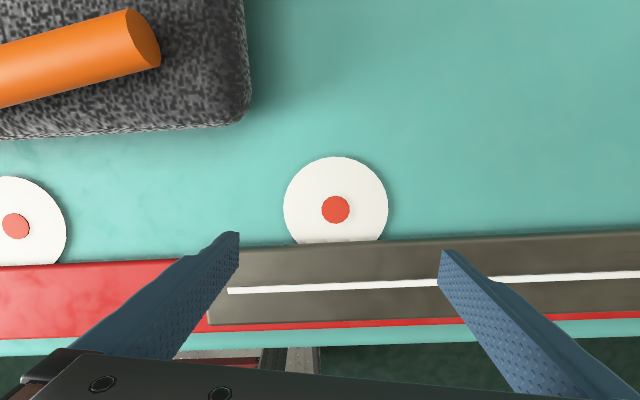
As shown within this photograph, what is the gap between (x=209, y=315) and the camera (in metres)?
0.348

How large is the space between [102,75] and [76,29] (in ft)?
0.101

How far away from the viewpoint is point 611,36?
294mm

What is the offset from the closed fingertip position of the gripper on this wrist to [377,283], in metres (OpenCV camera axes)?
(0.048, 0.050, 0.126)

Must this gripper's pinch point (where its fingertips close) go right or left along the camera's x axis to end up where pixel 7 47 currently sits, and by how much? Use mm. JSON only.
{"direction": "left", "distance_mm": 232}

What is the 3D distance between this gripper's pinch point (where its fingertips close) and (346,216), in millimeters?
129

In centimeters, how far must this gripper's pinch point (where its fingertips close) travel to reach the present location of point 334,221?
12.8

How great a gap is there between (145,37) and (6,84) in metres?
0.103

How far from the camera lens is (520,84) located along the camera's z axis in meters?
0.305

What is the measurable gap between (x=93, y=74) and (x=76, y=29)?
0.029 metres

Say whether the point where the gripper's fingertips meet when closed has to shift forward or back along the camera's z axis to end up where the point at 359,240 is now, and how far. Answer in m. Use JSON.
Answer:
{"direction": "forward", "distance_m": 0.132}

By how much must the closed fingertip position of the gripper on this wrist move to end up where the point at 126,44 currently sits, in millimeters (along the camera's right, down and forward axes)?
(-145, -144, 13)

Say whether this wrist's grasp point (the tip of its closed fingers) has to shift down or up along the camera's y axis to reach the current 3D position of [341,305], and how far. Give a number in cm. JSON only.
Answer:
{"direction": "down", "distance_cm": 7.6}

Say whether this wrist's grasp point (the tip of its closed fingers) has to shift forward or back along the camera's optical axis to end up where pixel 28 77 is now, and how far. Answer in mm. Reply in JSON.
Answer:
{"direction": "forward", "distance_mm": 21}

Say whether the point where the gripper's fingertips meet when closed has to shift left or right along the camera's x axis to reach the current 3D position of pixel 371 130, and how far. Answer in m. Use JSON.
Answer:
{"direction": "right", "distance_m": 0.040}

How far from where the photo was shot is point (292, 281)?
1.104ft

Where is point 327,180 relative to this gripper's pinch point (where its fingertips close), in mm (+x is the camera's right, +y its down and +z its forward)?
(-4, -57, 121)

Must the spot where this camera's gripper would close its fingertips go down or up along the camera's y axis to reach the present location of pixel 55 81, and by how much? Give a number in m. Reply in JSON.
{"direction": "up", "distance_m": 0.124}

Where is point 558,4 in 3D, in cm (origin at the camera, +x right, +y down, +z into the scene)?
(21.9, -18.0, 29.0)

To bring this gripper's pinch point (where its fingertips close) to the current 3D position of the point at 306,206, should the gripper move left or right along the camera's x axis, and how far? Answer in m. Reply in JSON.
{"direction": "left", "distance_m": 0.026}
